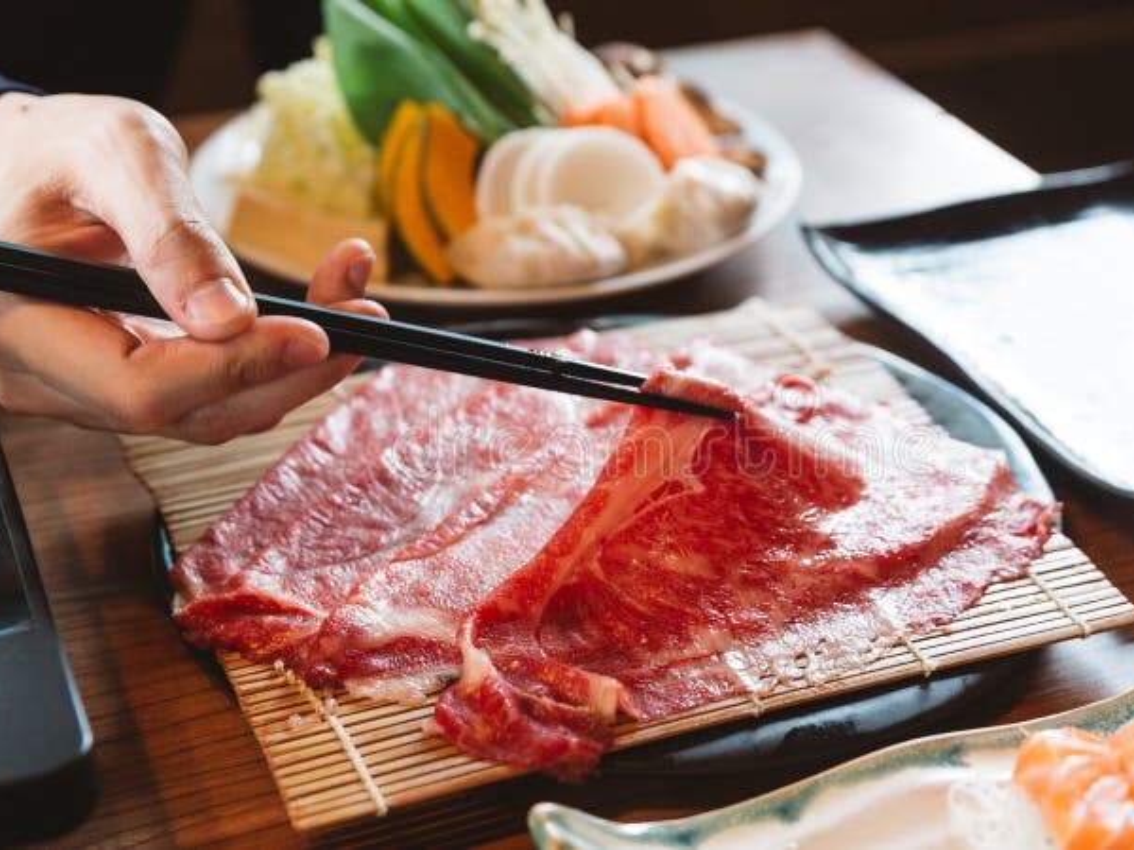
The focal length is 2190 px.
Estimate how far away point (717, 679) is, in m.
0.57
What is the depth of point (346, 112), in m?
0.86
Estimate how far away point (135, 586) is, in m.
0.62
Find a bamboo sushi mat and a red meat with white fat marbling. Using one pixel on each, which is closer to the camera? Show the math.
Bamboo sushi mat: pixel (418, 769), depth: about 54.5 cm
Red meat with white fat marbling: pixel (730, 561), depth: about 61.1 cm
Comparison: 54.5 < 61.1
Closer: bamboo sushi mat
